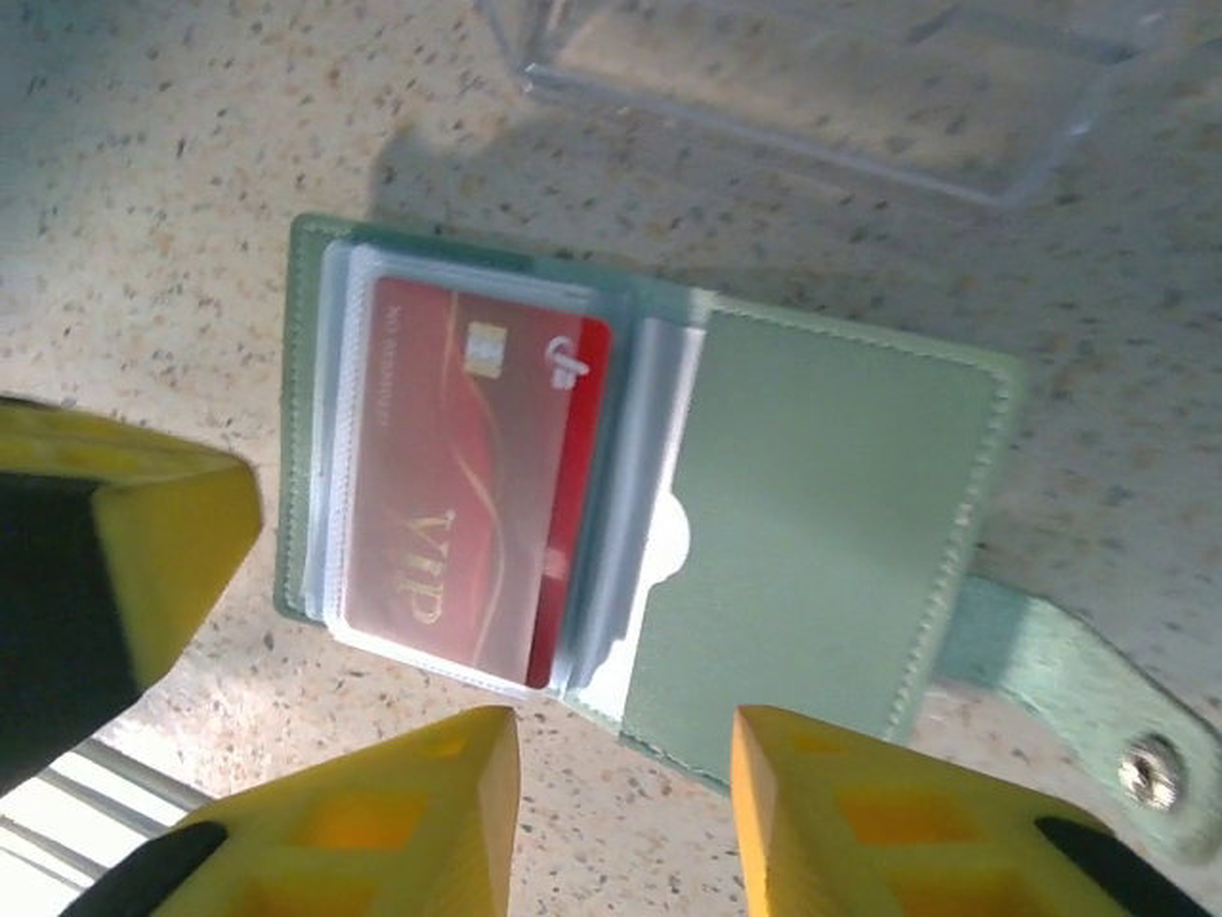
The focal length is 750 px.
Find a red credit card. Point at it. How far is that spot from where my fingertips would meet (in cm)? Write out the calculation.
Where the fingertips would meet: pixel (624, 744), depth: about 9.3 cm
Red credit card: pixel (478, 381), depth: about 16.1 cm
Forward = object depth - fingertip depth = 16.1 - 9.3 = 6.8 cm
Right of the fingertips: about -3.1 cm
Down from the fingertips: about -5.3 cm
Total distance = sqrt(forward^2 + right^2 + down^2) = sqrt(6.8^2 + (-3.1)^2 + (-5.3)^2) = 9.2 cm
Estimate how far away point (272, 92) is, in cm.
17.4
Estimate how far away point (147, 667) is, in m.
0.114
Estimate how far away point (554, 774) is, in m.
0.194
